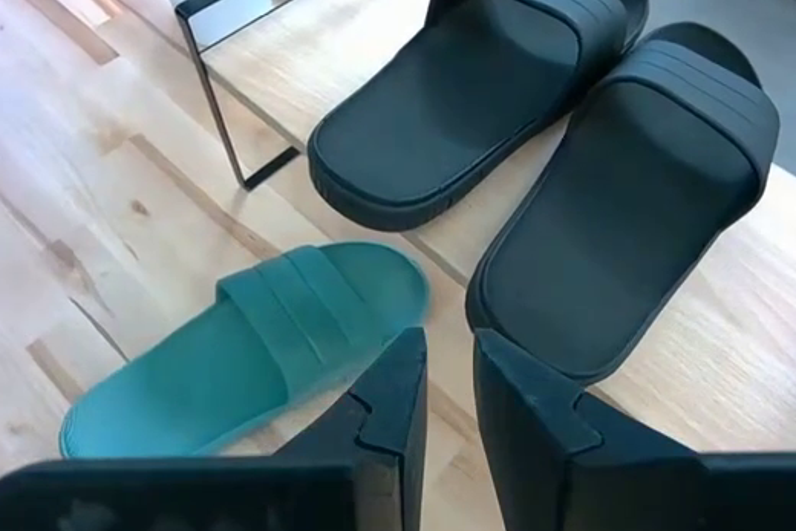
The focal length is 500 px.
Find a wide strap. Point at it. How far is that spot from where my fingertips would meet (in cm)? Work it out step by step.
Where the fingertips would meet: pixel (463, 350), depth ≈ 10.9 cm
Wide strap: pixel (663, 66), depth ≈ 25.1 cm
Ahead = object depth − fingertip depth = 25.1 − 10.9 = 14.2 cm
Right of the fingertips ≈ 11.5 cm
Down from the fingertips ≈ -11.9 cm
Distance = √(ahead² + right² + down²) = √(14.2² + 11.5² + (-11.9)²) = 21.8 cm
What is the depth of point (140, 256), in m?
0.404
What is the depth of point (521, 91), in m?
0.279
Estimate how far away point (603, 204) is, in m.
0.253
